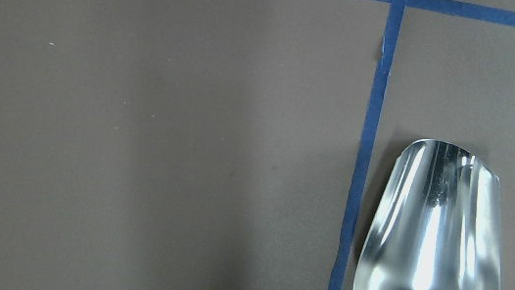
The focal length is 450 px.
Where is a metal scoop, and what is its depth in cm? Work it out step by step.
Location: (429, 262)
Edges: (369, 232), (498, 232)
Apparent span = 498 − 369 = 129 px
True span ≈ 9.0 cm
Depth = focal length × true span ÷ apparent span = 450 × 9.0 ÷ 129 = 31.4 cm
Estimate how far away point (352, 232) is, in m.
0.337
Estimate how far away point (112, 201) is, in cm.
34.4
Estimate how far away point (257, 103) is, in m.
0.330
